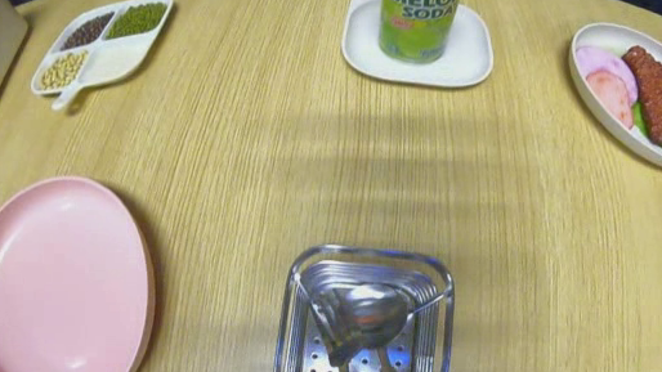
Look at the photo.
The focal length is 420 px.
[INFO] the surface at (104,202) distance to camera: 300 mm
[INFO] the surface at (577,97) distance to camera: 345 mm
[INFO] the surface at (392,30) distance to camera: 334 mm
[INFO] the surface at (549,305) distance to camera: 256 mm
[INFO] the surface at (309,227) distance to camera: 299 mm
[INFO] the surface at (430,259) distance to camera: 271 mm
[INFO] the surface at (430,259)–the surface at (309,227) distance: 89 mm
